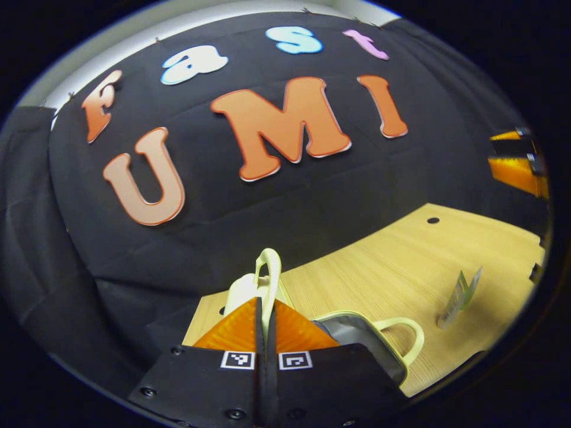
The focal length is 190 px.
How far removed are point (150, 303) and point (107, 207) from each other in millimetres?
511

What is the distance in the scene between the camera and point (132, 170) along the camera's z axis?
1.550ft

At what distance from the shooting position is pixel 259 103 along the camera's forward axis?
47.4 centimetres

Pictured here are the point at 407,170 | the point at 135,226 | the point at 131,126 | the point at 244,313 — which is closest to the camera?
the point at 244,313

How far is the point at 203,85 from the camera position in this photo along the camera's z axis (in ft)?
1.386

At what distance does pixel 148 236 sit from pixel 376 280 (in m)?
0.783

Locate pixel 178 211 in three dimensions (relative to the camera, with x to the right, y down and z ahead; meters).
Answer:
(-0.346, -0.009, 0.547)

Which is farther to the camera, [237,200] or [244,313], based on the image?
[237,200]

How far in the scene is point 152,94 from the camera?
0.395m

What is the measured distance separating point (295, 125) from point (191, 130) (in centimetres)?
31.2

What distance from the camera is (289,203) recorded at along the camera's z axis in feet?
1.996

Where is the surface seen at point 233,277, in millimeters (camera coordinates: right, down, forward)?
(-198, 284, 683)

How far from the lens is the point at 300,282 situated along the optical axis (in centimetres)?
62.2

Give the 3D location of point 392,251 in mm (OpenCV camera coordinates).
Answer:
(381, 146, 583)

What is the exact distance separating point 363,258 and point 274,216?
1.164 feet

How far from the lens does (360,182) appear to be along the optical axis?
2.076ft

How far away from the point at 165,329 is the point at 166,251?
0.506 metres

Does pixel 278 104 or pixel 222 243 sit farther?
pixel 222 243

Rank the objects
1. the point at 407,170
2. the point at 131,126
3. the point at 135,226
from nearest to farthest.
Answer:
the point at 131,126, the point at 135,226, the point at 407,170

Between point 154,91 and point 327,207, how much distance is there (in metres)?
0.766

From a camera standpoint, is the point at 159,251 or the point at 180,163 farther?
the point at 159,251

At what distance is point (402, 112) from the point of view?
0.571m

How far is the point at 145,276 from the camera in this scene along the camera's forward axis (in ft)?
1.916
